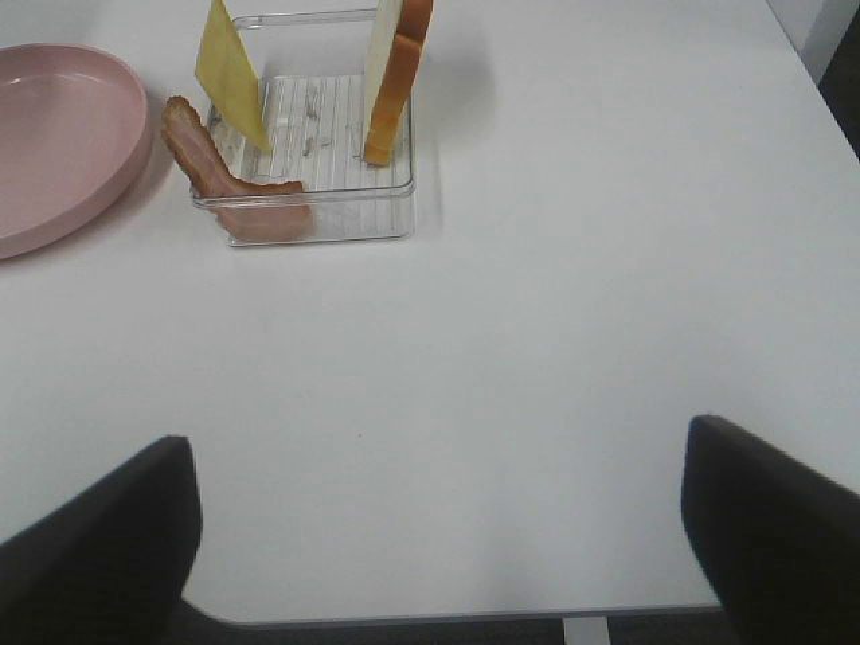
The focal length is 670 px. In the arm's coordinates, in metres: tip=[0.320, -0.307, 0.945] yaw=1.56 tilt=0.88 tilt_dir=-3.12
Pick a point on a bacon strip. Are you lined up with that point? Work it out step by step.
Bacon strip: pixel (186, 137)
Going straight down, the gripper lands at: (439, 599)
Gap right in the image ≈ -0.142 m
Gap up in the image ≈ 0.240 m
Image right, in the arm's axes = (cos(yaw), sin(yaw)) = (cos(1.56), sin(1.56)) = (0.011, 1.000)
Image up, in the arm's axes = (-sin(yaw), cos(yaw)) = (-1.000, 0.011)
Move = gap right × image right + gap up × image up = -0.142 × (0.011, 1.000) + 0.240 × (-1.000, 0.011) = (-0.242, -0.139) m
Goal = tip + move = (0.320, -0.307) + (-0.242, -0.139) = (0.078, -0.446) m
Distance to move = √((-0.242)² + (-0.139)²) = 0.279 m
Lined up (within 0.02 m)? 0.279 ≥ 0.02, so no
